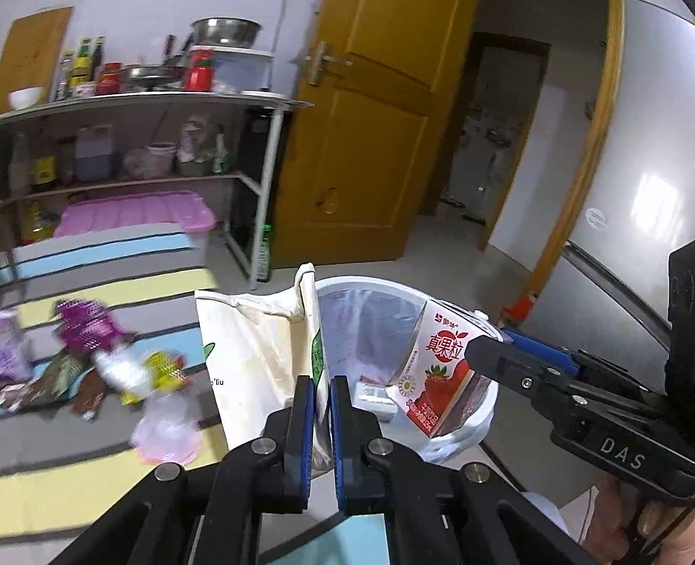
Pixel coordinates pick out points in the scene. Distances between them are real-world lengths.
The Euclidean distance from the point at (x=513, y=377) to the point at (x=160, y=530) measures 14.5cm.
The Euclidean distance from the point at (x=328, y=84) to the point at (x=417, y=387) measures 116.9cm.
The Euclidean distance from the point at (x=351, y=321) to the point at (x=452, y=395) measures 26.8cm.
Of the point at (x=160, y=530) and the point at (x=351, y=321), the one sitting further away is the point at (x=351, y=321).
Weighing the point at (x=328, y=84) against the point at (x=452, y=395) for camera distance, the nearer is the point at (x=452, y=395).
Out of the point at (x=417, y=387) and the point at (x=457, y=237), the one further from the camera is the point at (x=457, y=237).
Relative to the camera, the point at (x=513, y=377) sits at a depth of 12.6cm.
